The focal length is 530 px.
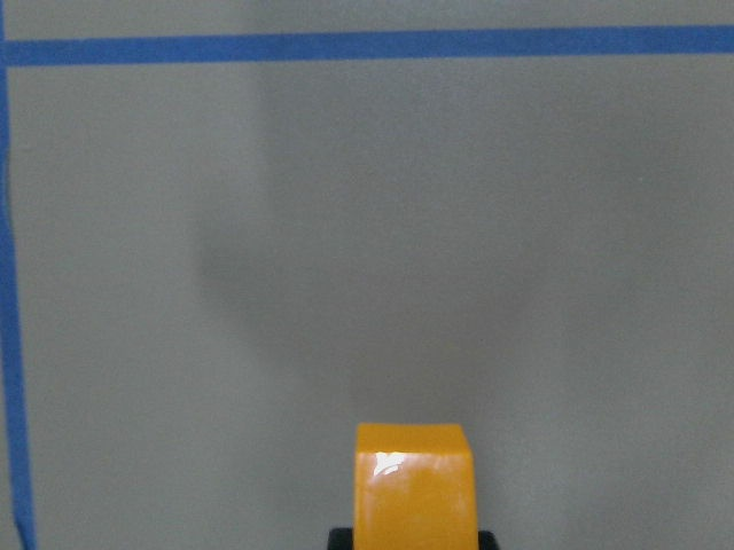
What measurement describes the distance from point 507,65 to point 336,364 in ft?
0.432

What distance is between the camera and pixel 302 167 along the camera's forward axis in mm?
206

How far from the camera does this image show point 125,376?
220mm

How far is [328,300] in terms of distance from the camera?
21.0 cm

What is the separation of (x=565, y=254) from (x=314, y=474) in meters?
0.134

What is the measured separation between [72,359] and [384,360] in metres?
0.130

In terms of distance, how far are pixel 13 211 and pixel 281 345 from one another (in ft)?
0.403

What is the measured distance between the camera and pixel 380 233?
0.206m

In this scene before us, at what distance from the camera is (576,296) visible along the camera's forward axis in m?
0.203

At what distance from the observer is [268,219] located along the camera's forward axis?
209mm

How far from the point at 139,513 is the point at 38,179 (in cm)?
14.6

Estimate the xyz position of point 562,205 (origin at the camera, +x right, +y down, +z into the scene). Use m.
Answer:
(0.073, -0.026, 0.200)

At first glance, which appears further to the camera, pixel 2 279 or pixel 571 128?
pixel 2 279

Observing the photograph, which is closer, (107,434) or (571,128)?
(571,128)

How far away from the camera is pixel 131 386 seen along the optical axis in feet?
0.722

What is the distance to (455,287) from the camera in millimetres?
206

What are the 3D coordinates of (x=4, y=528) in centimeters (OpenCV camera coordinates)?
(-15.9, 11.1, 22.9)

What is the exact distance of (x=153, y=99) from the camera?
0.207 meters

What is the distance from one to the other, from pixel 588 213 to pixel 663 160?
32 mm

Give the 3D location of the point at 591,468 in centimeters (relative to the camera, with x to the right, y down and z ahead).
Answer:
(8.8, 7.7, 21.0)
